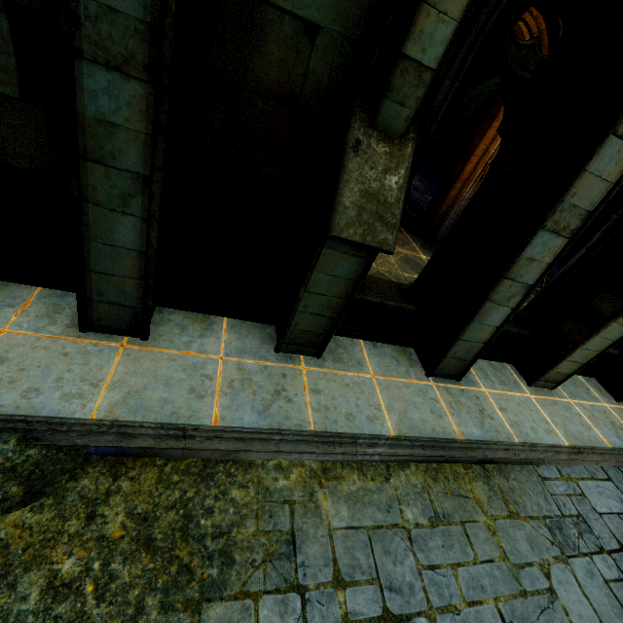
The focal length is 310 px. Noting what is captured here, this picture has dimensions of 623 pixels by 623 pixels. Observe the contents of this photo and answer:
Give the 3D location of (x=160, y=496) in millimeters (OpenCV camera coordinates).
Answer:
(-1422, 1742, 2926)

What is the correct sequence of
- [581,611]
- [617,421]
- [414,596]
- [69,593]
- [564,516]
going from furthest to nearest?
[617,421] > [564,516] > [581,611] > [414,596] > [69,593]

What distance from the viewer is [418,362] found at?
5348mm

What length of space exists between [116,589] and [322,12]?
4967 mm

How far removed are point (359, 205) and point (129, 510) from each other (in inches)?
139

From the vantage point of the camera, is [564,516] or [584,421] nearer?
[564,516]

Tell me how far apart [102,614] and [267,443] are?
5.87 ft

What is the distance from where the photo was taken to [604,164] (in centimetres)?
350

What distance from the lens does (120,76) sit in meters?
2.39

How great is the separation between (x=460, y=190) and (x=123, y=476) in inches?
341

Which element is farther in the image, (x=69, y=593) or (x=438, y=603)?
(x=438, y=603)

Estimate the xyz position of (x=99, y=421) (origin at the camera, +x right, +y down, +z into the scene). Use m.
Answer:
(-2.03, 1.05, 2.99)

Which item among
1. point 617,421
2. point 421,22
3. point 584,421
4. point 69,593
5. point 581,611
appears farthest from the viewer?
point 617,421

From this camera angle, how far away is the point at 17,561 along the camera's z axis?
232 cm

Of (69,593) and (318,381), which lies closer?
(69,593)

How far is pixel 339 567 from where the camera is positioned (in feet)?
9.84

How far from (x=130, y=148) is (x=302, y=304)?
229cm

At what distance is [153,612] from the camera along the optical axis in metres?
2.37

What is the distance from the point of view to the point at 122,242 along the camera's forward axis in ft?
10.2

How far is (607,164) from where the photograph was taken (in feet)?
11.5

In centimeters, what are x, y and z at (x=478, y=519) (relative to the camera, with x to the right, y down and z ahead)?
(208, 259, 388)

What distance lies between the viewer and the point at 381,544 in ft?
10.7

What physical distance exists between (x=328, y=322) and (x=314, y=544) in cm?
241
